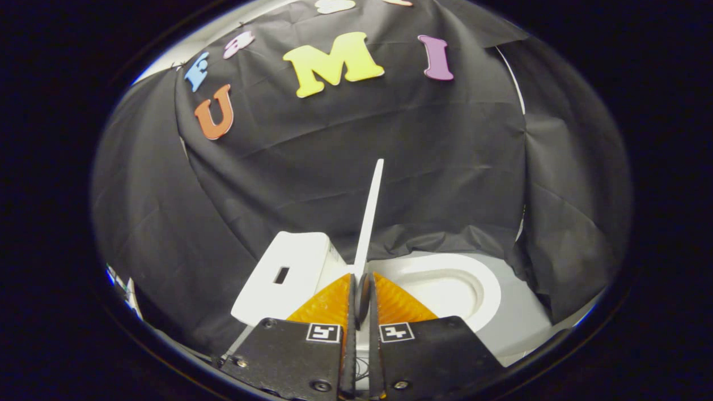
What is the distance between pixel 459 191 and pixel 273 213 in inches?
46.85

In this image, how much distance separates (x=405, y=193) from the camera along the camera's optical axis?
0.99 m

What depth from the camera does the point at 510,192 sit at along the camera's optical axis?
29.26 inches

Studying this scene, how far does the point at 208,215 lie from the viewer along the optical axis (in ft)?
3.11

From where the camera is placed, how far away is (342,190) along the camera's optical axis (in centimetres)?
100.7

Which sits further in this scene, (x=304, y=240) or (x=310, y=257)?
(x=304, y=240)

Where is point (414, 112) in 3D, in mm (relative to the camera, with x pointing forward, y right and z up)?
(723, 264, 467)

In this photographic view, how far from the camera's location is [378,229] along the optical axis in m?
1.16

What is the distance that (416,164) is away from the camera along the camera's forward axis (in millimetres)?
884

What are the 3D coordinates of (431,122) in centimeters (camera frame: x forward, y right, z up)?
(73.7, 35.1, 43.0)

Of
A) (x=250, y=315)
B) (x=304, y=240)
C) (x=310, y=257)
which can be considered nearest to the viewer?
(x=250, y=315)

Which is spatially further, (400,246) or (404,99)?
(400,246)

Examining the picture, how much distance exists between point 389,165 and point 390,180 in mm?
100

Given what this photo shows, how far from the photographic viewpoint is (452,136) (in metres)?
0.77

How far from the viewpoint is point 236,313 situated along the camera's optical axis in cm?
27.3

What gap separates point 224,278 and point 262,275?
983 mm

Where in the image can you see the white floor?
[522,330]

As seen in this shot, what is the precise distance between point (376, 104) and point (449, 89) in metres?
0.37

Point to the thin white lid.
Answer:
(369, 213)
